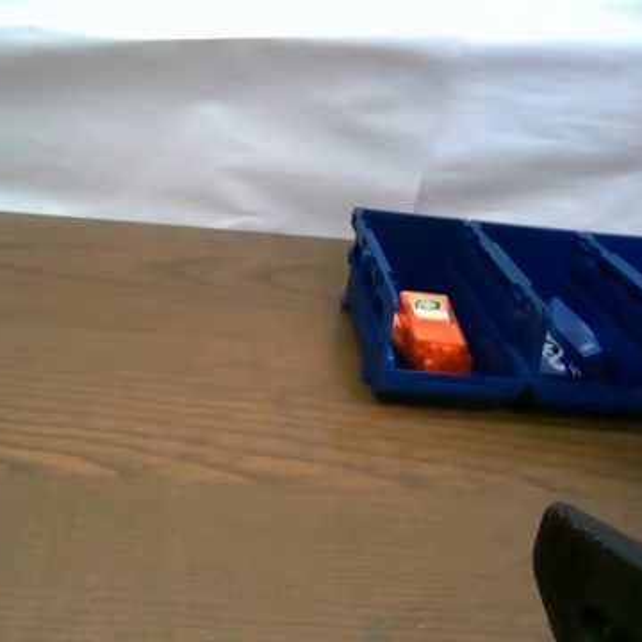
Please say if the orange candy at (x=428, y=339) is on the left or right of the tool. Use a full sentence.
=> Measured against the claw, the orange candy at (x=428, y=339) lies right.
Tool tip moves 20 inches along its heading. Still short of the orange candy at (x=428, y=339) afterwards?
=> no
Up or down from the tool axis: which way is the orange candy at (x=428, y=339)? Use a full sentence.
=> For pointing at the orange candy at (x=428, y=339), the required vertical shift in the tool frame is down.
